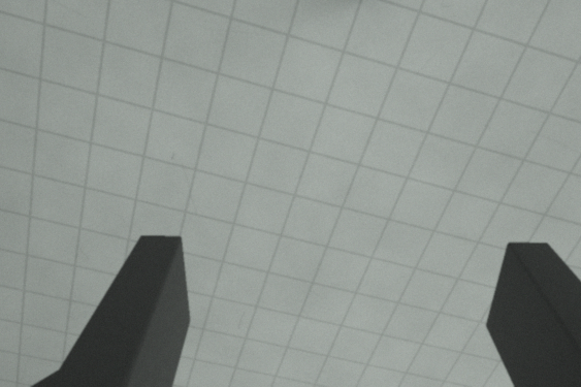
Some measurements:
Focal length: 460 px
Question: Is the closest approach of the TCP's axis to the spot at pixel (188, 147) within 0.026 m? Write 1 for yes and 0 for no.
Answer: 0

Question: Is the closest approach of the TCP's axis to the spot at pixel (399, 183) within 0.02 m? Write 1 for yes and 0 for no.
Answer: 0

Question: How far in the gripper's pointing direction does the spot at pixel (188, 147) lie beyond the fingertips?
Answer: 3.7 in

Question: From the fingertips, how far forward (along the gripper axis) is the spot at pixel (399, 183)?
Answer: 3.7 in

